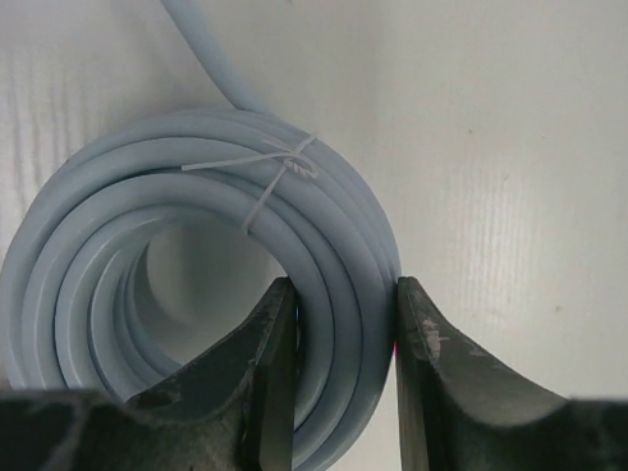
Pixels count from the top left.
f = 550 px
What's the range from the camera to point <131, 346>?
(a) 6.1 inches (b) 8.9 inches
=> (a)
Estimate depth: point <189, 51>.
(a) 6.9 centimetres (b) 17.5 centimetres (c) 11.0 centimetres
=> (b)
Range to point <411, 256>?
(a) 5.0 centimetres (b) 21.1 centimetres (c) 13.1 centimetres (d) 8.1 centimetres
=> (b)
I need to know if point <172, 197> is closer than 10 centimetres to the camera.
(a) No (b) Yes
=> (a)
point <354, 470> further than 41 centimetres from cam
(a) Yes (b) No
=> (b)
